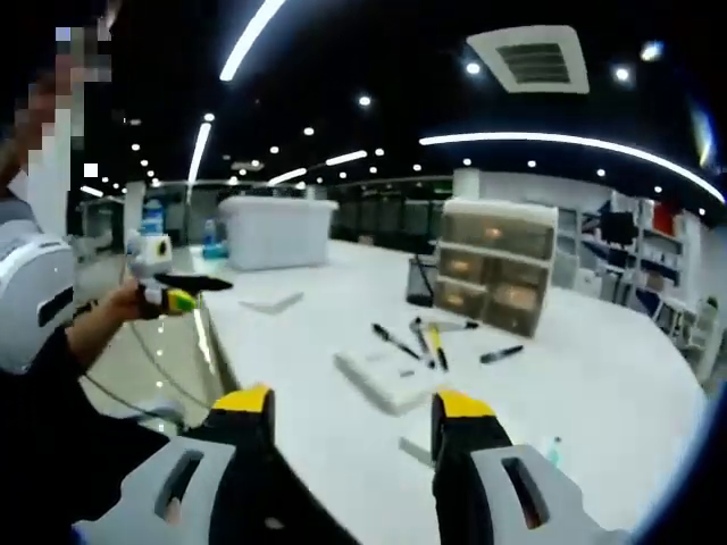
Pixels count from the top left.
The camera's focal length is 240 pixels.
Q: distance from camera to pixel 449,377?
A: 0.26 metres
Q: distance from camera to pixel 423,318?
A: 0.45 metres
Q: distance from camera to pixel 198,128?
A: 3.08 metres
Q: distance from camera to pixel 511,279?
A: 0.36 metres
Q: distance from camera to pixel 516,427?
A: 0.15 metres
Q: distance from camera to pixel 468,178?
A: 4.73 metres
